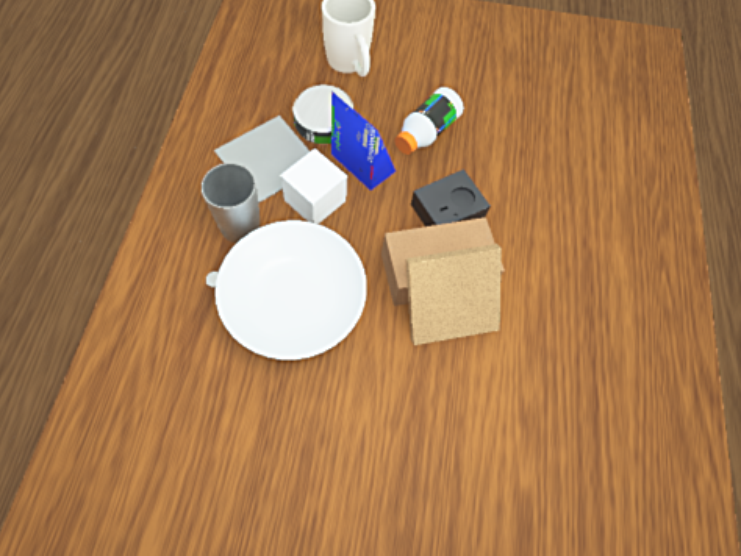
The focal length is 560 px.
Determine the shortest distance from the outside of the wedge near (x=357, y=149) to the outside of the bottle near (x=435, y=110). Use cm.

approximately 2.5 cm

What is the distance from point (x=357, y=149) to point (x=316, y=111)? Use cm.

approximately 10.4 cm

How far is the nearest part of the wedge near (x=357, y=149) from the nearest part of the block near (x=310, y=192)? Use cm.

approximately 3.7 cm

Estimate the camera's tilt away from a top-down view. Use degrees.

approximately 24 degrees

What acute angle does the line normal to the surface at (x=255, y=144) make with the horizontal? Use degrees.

approximately 90 degrees

